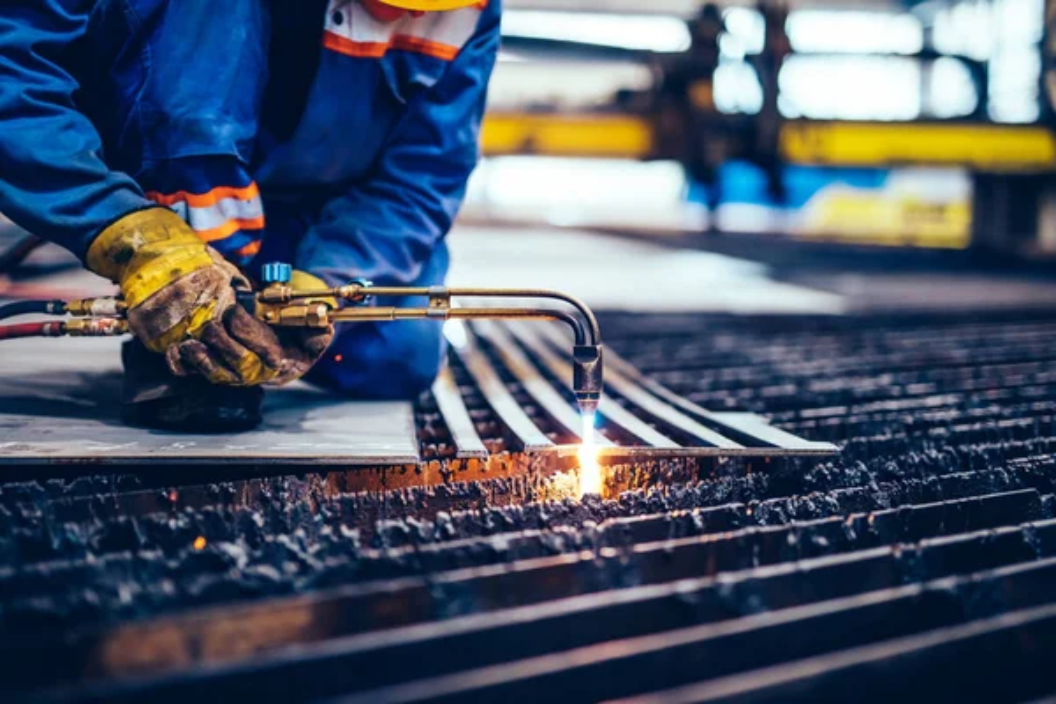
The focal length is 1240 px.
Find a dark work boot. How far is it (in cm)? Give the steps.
Position in the image: (182, 398)
Opposite edges: (125, 381), (259, 421)
Size in the image = sqrt((259 - 125)**2 + (421 - 381)**2) = 140 px
True size ~ 13.2 cm
Depth = focal length * true size / size in the image = 1240 * 13.2 / 140 = 116.9 cm
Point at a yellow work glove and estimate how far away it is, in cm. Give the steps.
Position in the image: (187, 300)
Opposite edges: (111, 226), (266, 381)
Size in the image = sqrt((266 - 111)**2 + (381 - 226)**2) = 219 px
True size ~ 19.5 cm
Depth = focal length * true size / size in the image = 1240 * 19.5 / 219 = 110.4 cm
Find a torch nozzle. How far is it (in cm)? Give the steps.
Position in the image: (586, 377)
Opposite edges: (586, 345), (586, 414)
Size in the image = 414 - 345 = 69 px
True size ~ 6.2 cm
Depth = focal length * true size / size in the image = 1240 * 6.2 / 69 = 111.4 cm
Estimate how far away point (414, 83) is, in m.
1.313
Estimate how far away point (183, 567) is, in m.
0.906
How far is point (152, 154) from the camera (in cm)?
117.9
